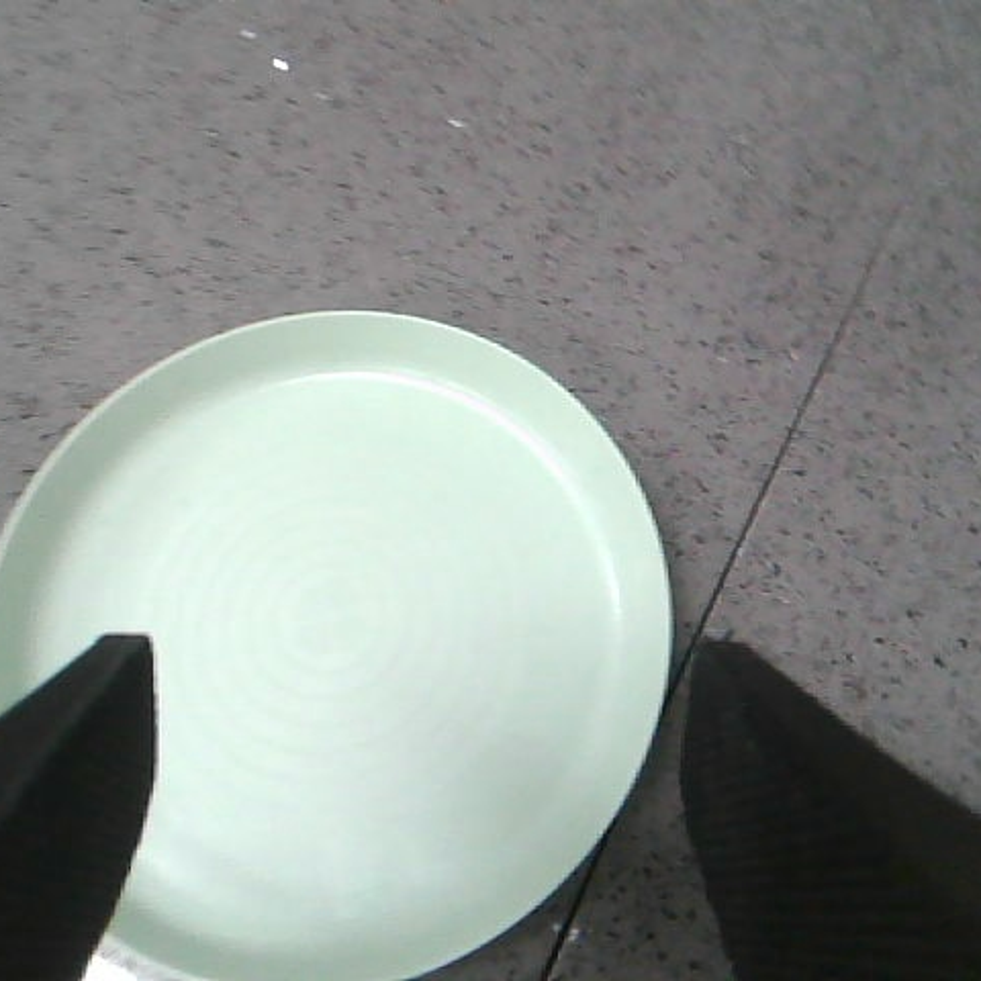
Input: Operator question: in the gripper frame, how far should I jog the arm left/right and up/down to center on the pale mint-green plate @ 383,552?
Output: You'd move 0.4 inches to the left and 2.5 inches down.
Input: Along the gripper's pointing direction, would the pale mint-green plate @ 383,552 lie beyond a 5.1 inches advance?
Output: yes
